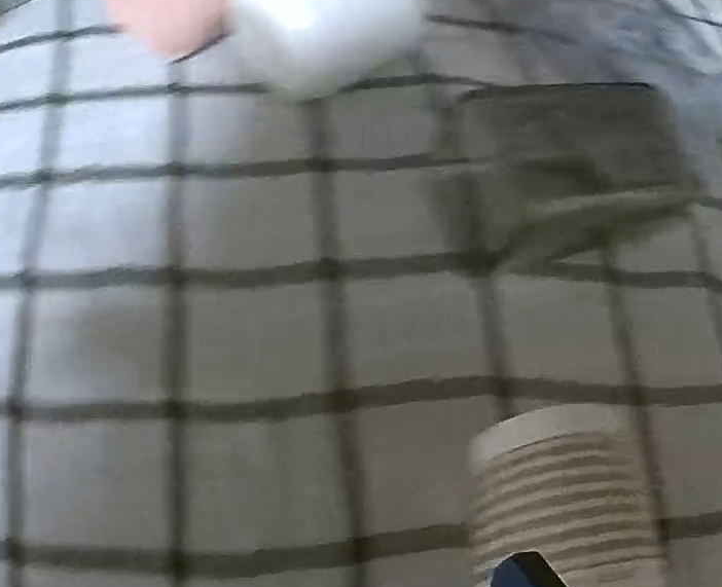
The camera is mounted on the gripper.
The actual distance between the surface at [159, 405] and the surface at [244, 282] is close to 57 mm.
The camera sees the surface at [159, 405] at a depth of 213 mm.
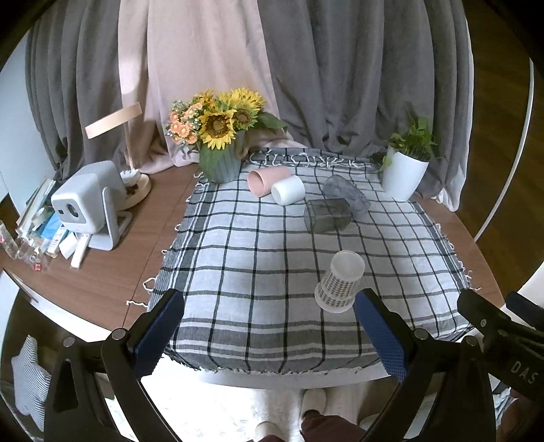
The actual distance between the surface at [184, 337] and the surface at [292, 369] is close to 182 mm.
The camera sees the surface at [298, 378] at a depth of 291 mm.
